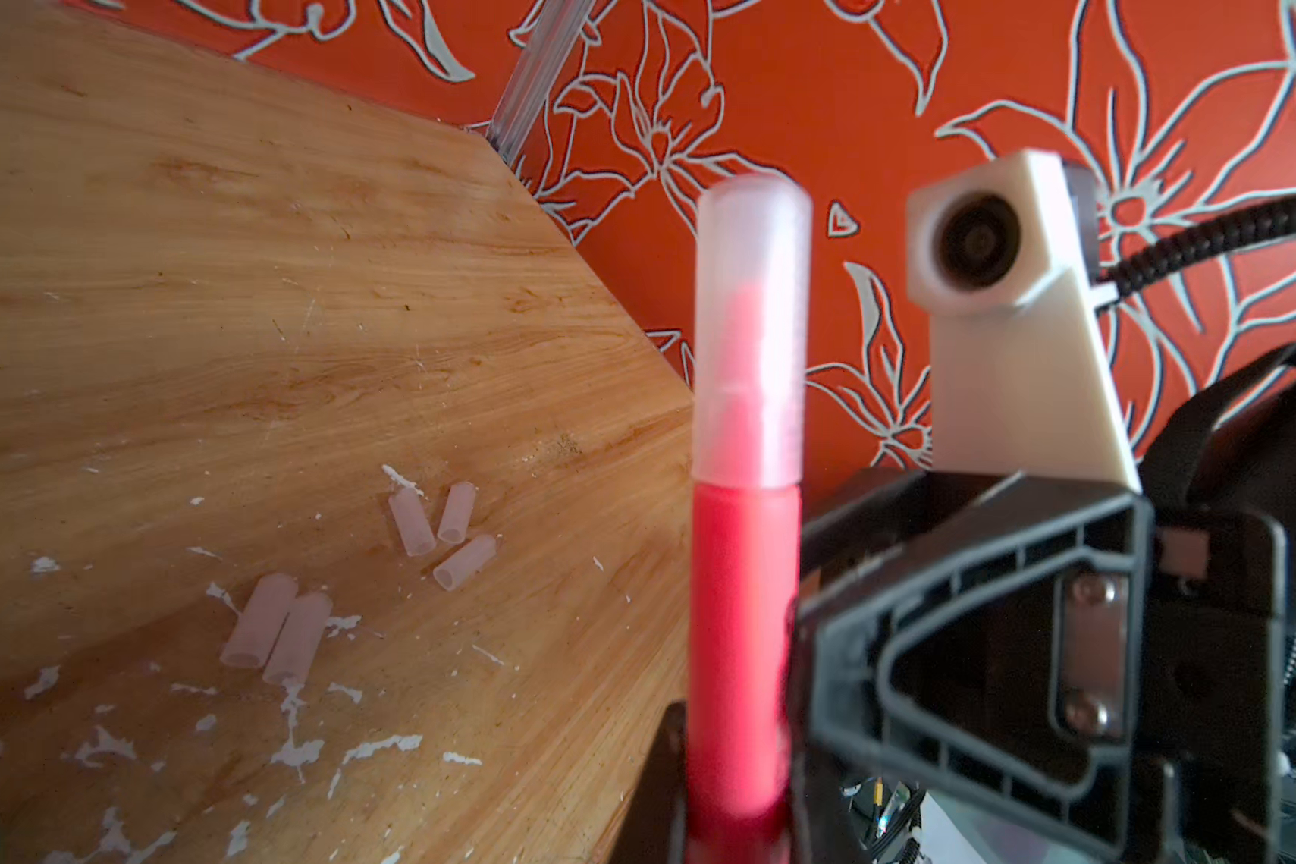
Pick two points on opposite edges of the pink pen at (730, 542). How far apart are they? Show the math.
Real size ≈ 1.4 cm
Endpoints: (693, 542), (799, 544)
Size in pixels = √((799 − 693)² + (544 − 542)²) = 106 px
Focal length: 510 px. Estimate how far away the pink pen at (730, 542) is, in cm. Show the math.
Depth = focal length × real size / size in pixels = 510 × 1.4 / 106 = 6.7 cm
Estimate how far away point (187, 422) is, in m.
0.260
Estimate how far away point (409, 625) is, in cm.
27.3
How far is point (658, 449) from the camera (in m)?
0.529
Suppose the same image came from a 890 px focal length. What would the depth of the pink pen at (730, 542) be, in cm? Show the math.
Depth = focal length × real size / size in pixels = 890 × 1.4 / 106 = 11.8 cm
